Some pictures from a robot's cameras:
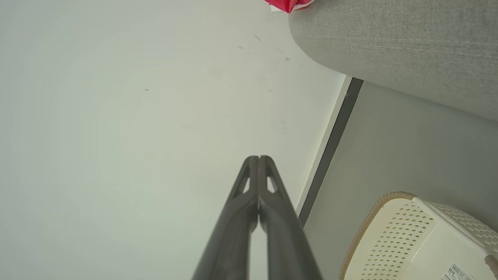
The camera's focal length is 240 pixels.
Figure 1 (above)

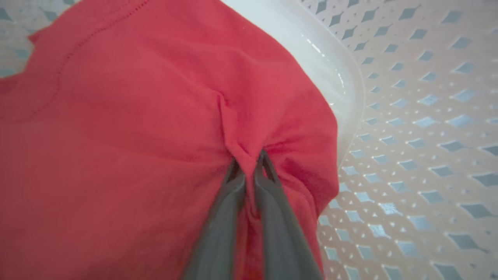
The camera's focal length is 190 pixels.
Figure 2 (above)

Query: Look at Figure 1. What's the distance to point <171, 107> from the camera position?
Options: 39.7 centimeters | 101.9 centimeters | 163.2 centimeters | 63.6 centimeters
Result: 63.6 centimeters
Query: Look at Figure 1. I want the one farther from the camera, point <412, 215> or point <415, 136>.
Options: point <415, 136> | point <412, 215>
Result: point <415, 136>
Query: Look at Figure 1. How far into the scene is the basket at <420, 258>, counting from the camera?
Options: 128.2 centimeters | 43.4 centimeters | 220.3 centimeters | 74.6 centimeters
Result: 43.4 centimeters
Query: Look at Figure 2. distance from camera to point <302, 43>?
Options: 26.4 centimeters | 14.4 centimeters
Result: 14.4 centimeters
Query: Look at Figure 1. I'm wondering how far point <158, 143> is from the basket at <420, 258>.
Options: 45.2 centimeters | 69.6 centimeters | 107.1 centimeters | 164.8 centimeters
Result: 69.6 centimeters
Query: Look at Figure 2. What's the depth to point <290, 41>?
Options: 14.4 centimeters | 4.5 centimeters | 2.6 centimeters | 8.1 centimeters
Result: 14.4 centimeters
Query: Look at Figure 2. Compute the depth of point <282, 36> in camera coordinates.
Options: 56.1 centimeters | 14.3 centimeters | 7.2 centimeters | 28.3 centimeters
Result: 14.3 centimeters
